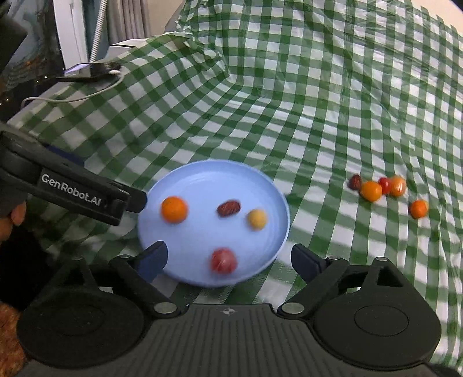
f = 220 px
[request] Any idea how wide the red fruit seen at (x=224, y=262) is in cm? Round it. Leave out the unit.
[reply] 3
